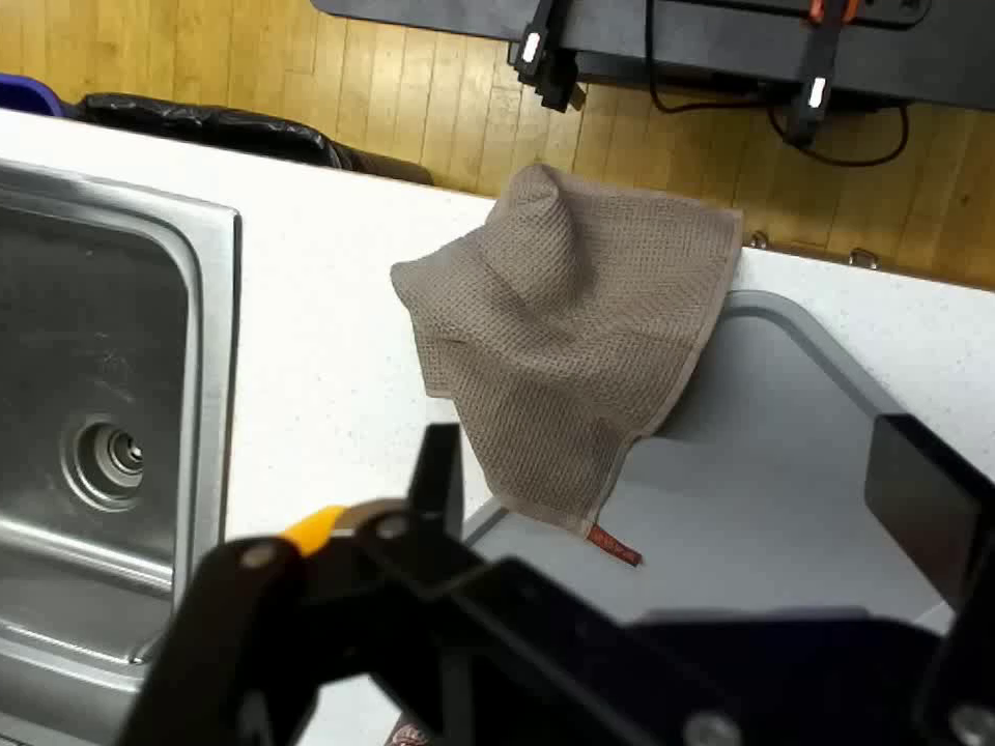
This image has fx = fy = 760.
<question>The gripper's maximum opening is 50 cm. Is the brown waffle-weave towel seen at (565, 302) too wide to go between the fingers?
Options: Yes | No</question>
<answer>No</answer>
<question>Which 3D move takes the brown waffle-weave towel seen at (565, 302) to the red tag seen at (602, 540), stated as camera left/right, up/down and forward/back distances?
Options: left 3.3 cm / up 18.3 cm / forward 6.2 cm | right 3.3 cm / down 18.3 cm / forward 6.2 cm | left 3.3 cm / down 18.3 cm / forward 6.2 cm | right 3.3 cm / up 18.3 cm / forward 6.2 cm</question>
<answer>right 3.3 cm / down 18.3 cm / forward 6.2 cm</answer>
